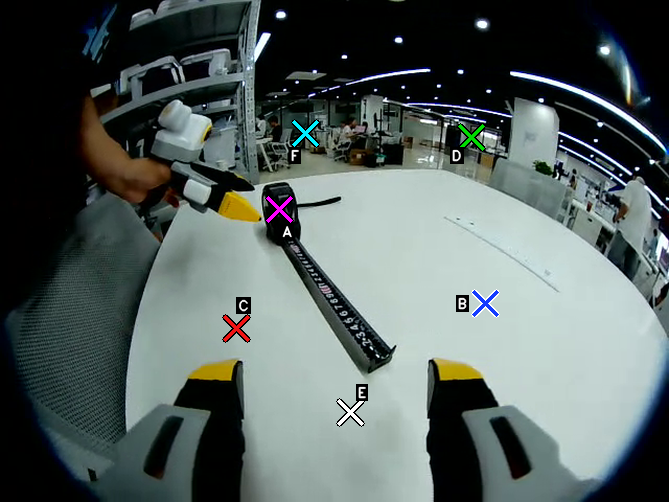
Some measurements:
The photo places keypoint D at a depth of 499.4 centimeters.
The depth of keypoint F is 562.3 centimeters.
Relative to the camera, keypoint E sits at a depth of 13.8 centimeters.
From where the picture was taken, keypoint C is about 20.1 centimeters away.
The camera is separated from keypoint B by 23.1 centimeters.
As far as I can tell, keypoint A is 31.3 centimeters from the camera.
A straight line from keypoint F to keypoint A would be 644.9 centimeters long.
